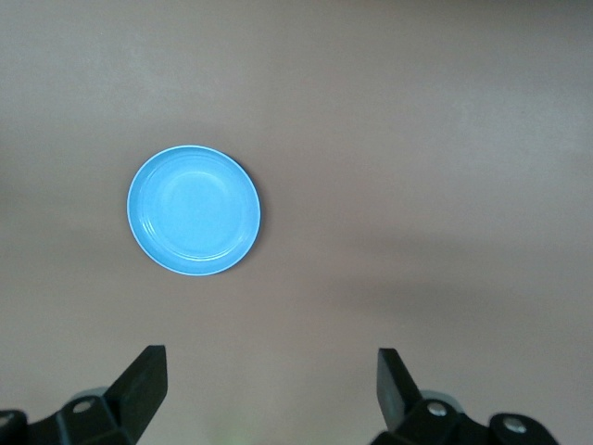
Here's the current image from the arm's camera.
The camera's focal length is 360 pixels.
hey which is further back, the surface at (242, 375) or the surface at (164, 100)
the surface at (242, 375)
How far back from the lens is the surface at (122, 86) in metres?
0.517 meters
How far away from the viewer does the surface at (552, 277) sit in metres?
0.587 meters
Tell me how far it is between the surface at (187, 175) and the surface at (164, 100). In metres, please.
0.113 meters
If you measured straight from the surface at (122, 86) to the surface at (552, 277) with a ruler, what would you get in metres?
0.738 meters
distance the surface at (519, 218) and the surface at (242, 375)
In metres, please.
0.528 meters
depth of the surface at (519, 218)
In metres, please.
0.567 meters
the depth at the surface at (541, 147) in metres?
0.545 meters
